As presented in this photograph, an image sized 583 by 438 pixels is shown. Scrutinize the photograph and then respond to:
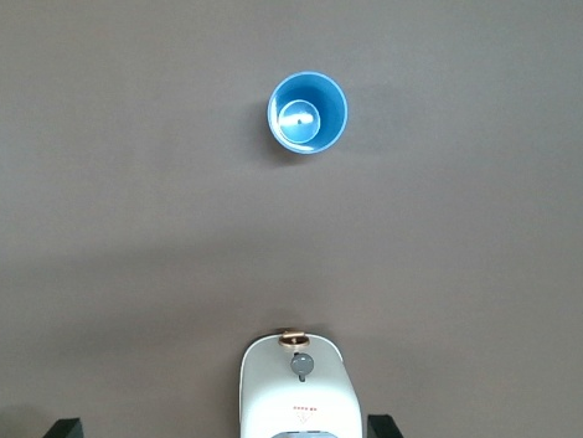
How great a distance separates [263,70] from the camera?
0.606 m

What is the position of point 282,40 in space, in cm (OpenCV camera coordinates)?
(-1.2, -21.9, 60.3)

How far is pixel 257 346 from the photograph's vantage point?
0.618 m

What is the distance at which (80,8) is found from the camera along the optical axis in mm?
581

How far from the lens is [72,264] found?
2.021ft

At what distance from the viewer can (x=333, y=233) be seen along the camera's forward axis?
2.083ft

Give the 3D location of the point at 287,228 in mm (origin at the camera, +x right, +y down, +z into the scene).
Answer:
(-7, 14, 630)

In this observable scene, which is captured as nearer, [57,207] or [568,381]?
[57,207]

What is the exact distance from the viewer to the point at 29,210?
0.604 m

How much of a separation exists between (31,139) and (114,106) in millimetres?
116

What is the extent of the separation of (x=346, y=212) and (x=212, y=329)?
23.8 centimetres

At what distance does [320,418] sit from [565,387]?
40.3cm

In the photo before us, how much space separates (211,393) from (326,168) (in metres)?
0.347

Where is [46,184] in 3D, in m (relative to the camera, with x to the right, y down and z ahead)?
(-0.317, -0.045, 0.602)

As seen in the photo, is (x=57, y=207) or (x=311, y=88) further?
(x=57, y=207)

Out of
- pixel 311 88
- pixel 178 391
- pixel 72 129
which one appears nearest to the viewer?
pixel 311 88

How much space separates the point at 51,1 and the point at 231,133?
10.57 inches

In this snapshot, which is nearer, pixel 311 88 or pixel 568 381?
pixel 311 88

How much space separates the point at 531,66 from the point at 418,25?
15.1cm

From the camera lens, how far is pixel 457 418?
677 millimetres

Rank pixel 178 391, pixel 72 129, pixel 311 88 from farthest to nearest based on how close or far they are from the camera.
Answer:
pixel 178 391 → pixel 72 129 → pixel 311 88

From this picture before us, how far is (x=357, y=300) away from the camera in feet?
2.125

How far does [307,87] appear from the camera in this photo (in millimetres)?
545
